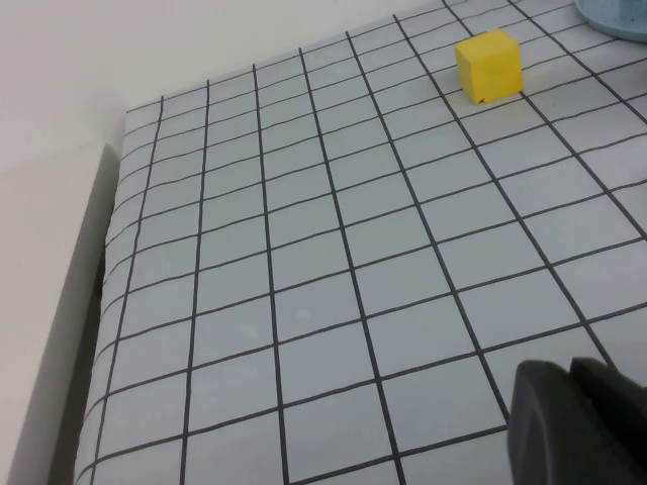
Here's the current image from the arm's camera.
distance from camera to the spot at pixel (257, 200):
44 centimeters.
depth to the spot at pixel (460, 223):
36 centimeters.
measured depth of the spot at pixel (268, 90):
58 centimeters.
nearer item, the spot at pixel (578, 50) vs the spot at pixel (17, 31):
The spot at pixel (578, 50).
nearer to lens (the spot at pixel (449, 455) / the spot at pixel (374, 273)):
The spot at pixel (449, 455).
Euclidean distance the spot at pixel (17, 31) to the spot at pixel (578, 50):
50 centimeters.
